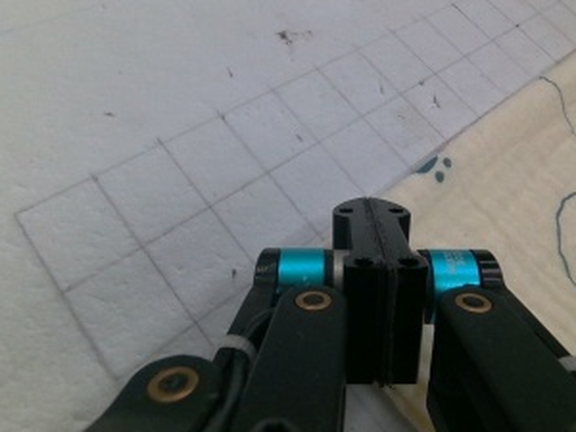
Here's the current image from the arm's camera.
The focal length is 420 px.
sensor-to-spot at pixel [392, 264] distance (centimeters): 7
straight-line distance the spot at pixel [505, 48] to the spot at pixel [290, 123] (centimeters): 10
the spot at pixel [58, 95] observed depth (centimeters): 12
